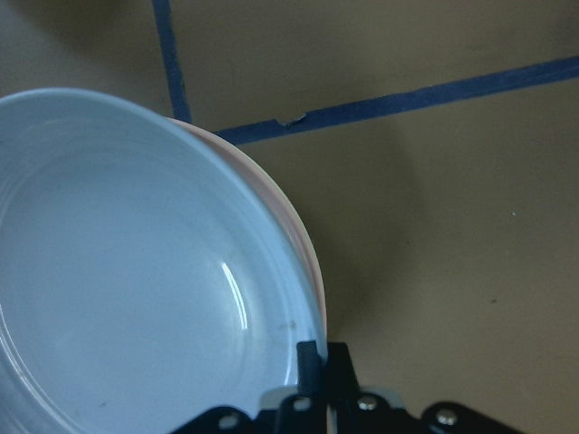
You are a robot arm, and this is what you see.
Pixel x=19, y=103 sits 0.15m from the camera.
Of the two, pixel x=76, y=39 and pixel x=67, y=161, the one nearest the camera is pixel x=67, y=161.
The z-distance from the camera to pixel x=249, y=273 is 0.17m.
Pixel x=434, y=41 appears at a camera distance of 0.21m.
